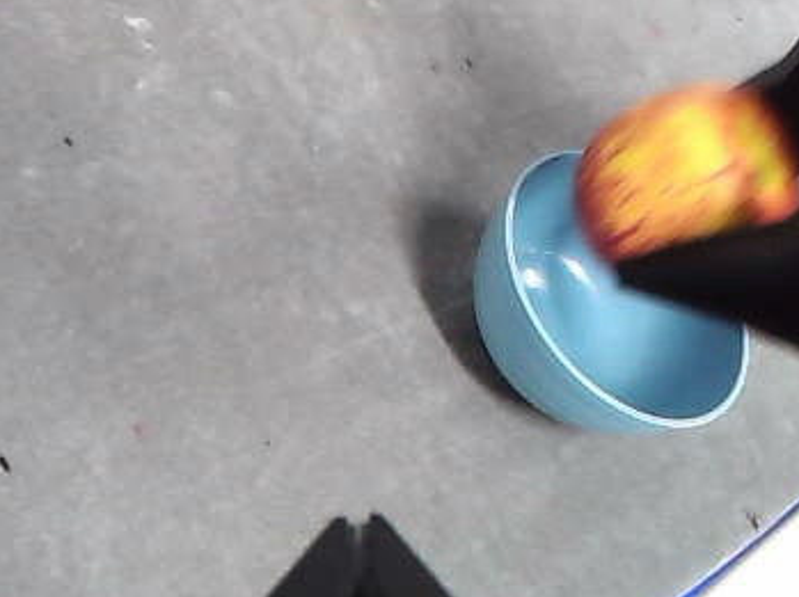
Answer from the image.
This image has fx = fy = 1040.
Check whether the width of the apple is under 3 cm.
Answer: no
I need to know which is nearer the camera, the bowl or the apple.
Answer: the apple
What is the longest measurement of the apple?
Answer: approximately 6.9 cm
